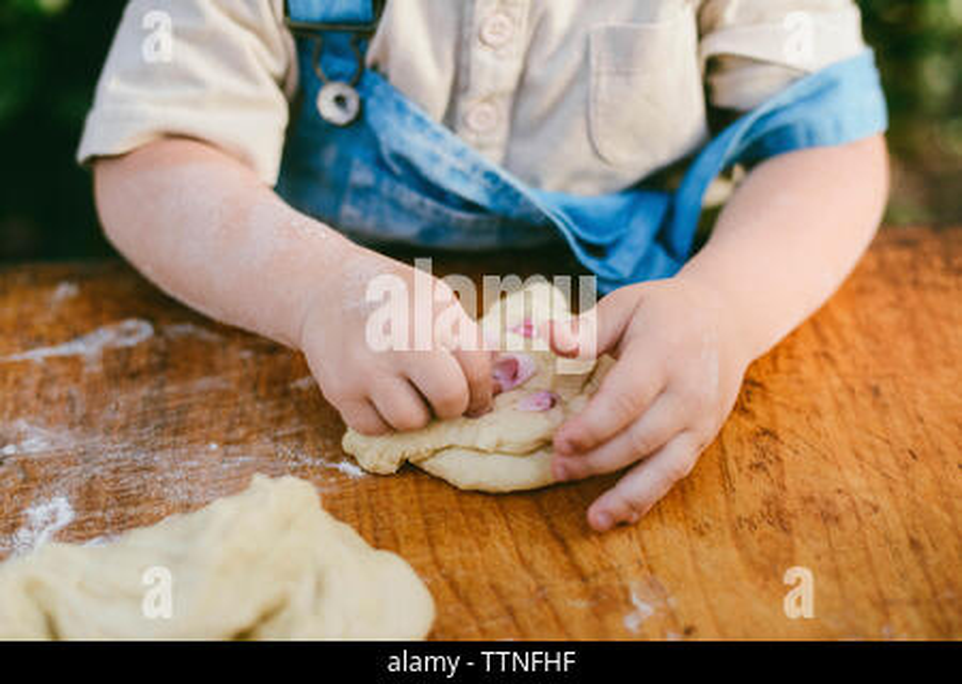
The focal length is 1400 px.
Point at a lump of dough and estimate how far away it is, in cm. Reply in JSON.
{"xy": [507, 424], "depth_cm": 54.1}
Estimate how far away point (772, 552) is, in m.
0.513
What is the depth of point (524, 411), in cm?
54.6
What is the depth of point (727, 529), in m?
0.523
